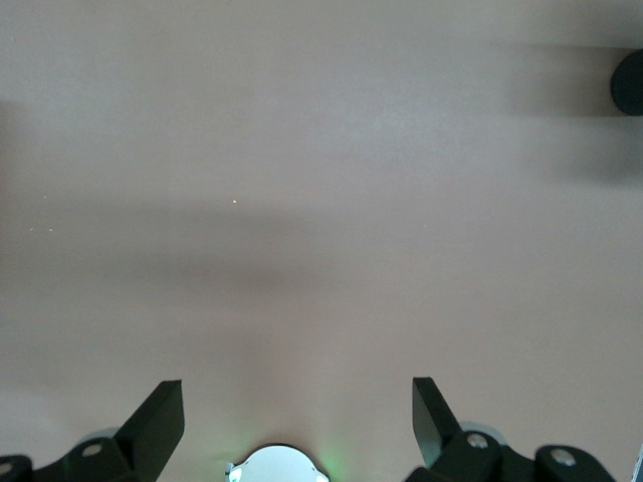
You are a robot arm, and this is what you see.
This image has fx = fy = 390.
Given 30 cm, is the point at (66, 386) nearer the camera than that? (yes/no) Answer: no
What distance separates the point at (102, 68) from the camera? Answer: 59.2 cm
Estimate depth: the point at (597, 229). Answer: 63.7 cm
